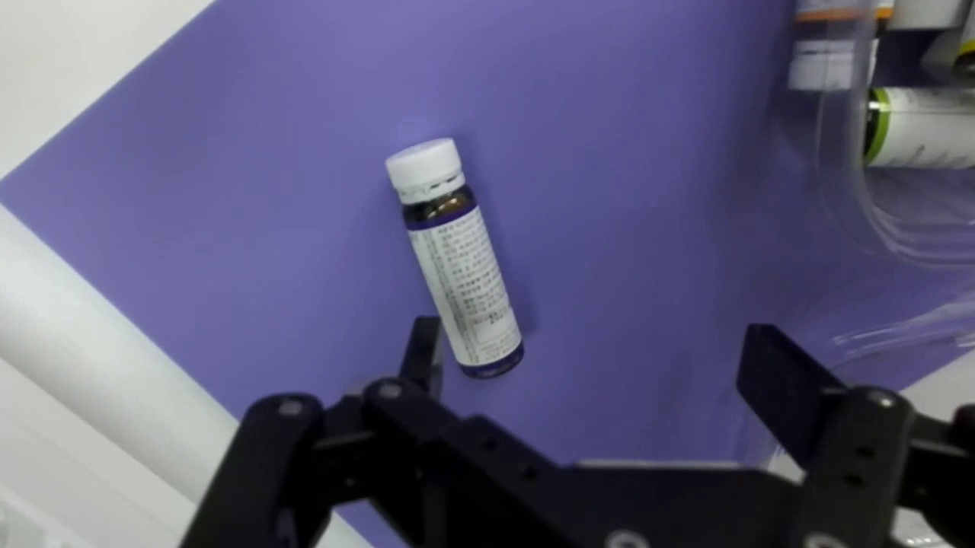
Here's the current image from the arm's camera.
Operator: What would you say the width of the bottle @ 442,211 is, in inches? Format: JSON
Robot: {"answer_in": 0.9}
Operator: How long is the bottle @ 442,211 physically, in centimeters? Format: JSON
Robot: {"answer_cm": 8.1}
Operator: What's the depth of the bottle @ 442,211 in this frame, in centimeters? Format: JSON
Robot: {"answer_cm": 16.9}
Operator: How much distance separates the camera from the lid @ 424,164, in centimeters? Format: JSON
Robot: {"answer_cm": 16.6}
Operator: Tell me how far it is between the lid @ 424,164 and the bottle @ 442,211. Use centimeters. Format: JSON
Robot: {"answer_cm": 1.5}
